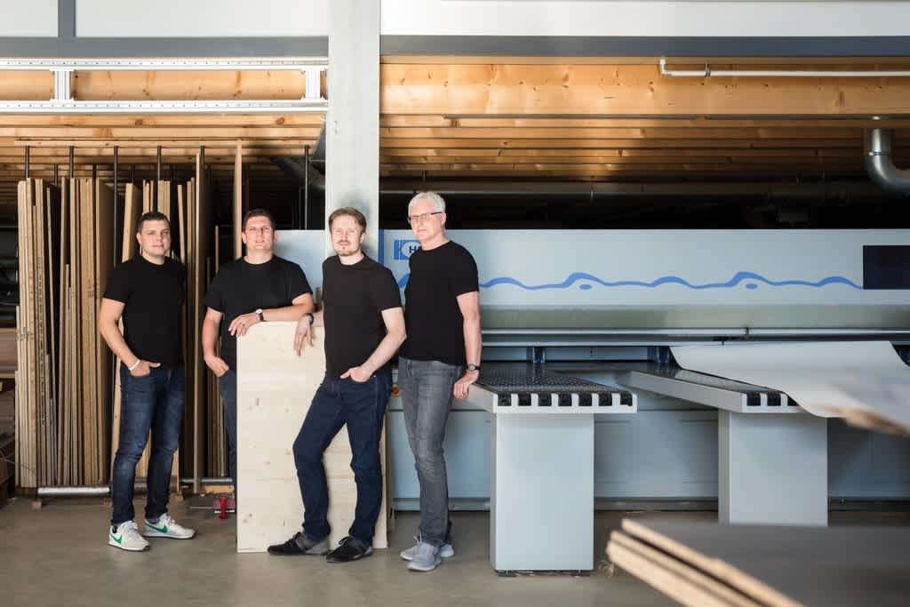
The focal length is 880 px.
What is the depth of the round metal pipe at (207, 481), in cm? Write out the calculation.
Edge pixels: (183, 484), (231, 477)
Physical size ≈ 27.7 cm
Size in the image = √((231 - 183)² + (484 - 477)²) = 49 px
Depth = focal length × physical size / size in the image = 880 × 27.7 / 49 = 497.5 cm
